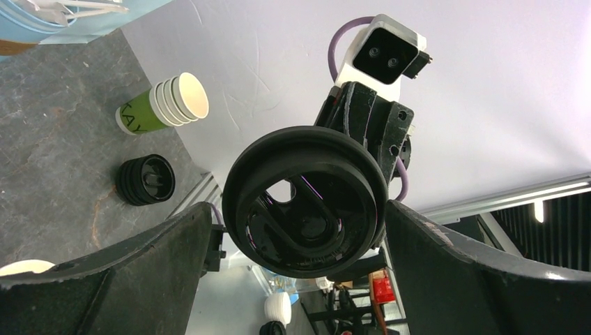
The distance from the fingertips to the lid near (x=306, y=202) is 0.6 centimeters.
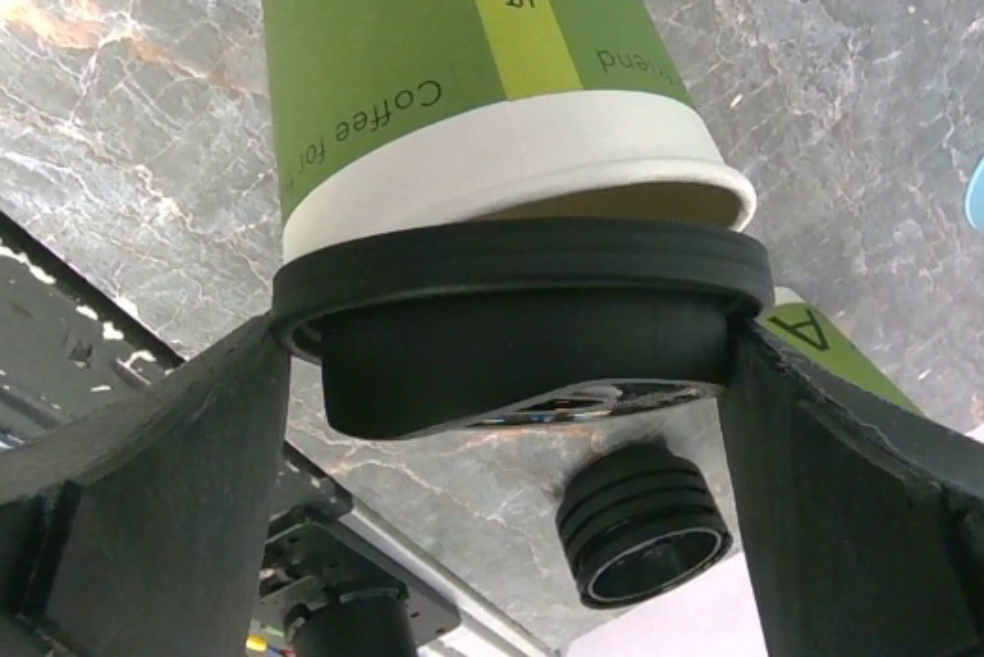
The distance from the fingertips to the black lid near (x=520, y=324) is 4.1 centimeters.
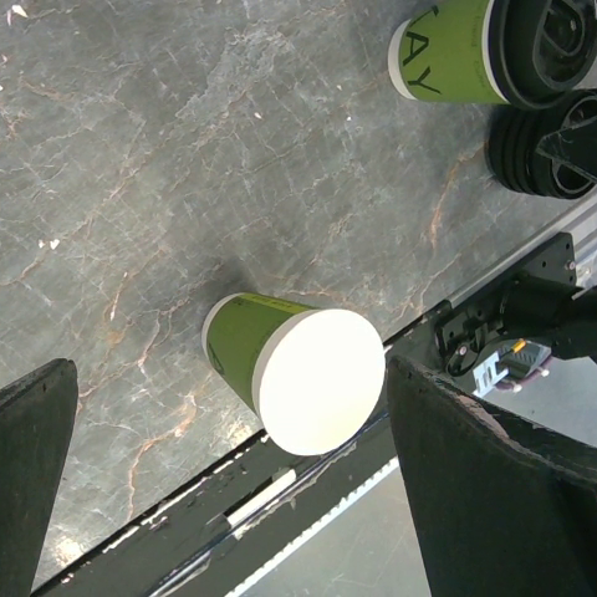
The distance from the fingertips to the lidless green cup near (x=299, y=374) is 15.8 centimeters.
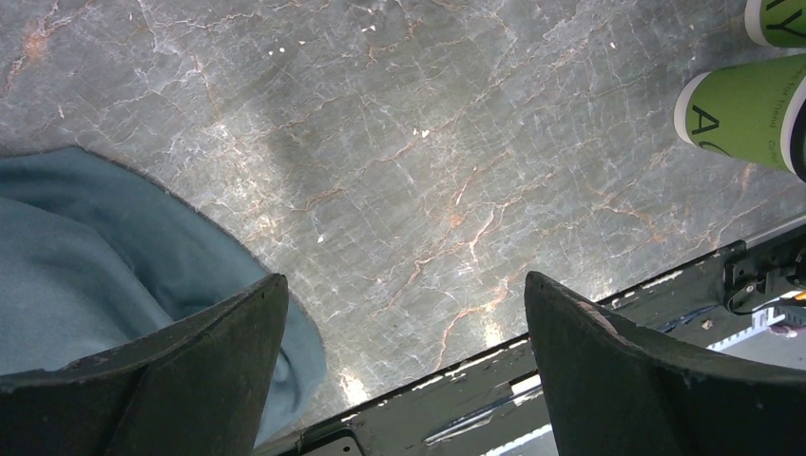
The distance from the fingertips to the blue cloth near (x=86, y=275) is 16.6 centimeters.
